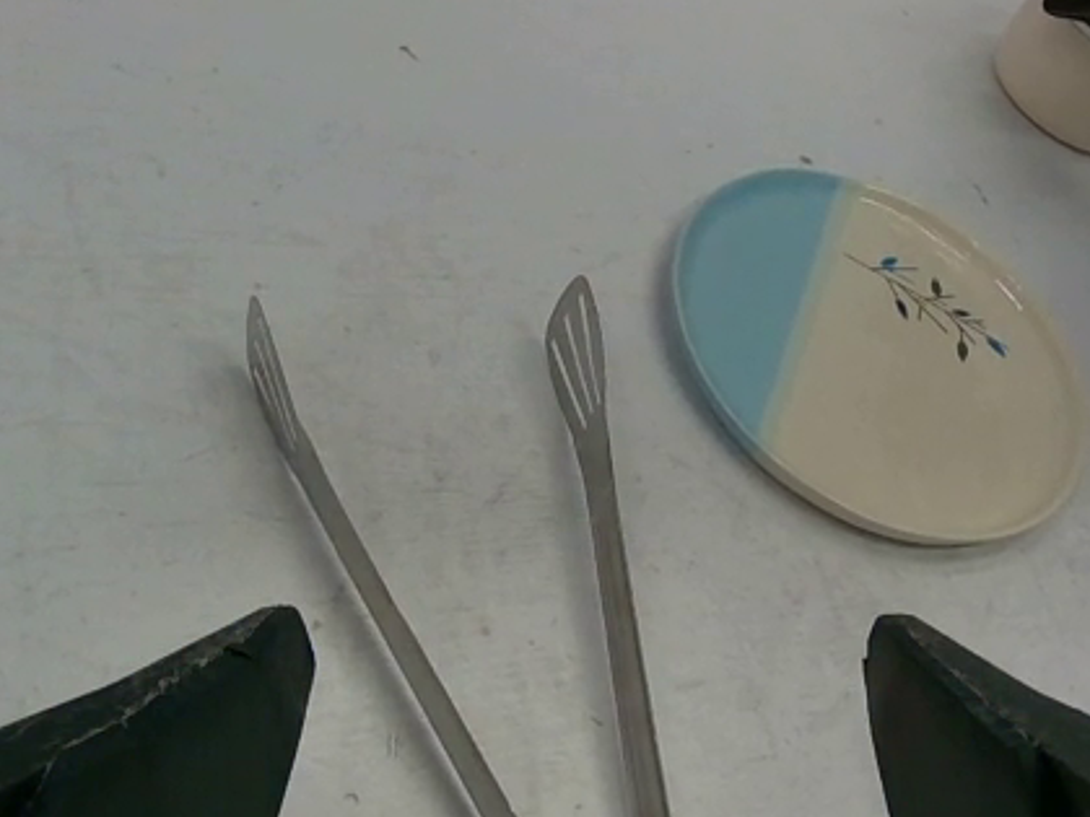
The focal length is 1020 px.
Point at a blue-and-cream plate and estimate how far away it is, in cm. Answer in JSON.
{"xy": [878, 361], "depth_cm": 45.7}
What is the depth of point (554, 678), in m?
0.337
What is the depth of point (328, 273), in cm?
39.1
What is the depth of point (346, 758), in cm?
30.2
